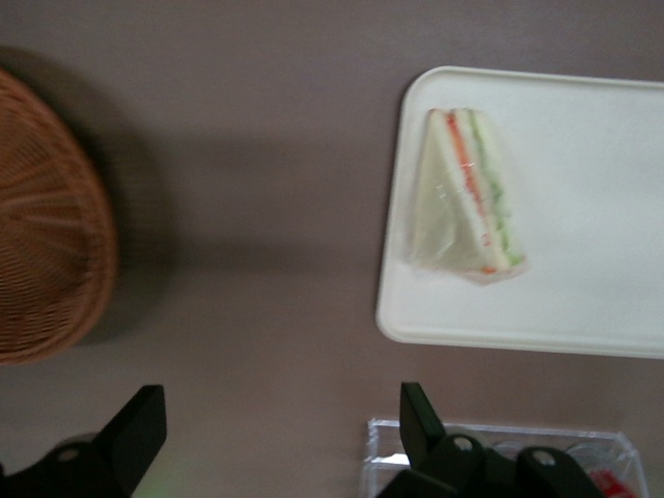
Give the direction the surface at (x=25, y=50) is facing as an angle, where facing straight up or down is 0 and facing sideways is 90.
0 degrees
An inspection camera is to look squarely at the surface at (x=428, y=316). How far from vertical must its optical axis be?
1 degree
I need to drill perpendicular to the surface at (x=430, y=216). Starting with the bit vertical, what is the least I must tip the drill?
35 degrees
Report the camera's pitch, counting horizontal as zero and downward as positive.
69 degrees
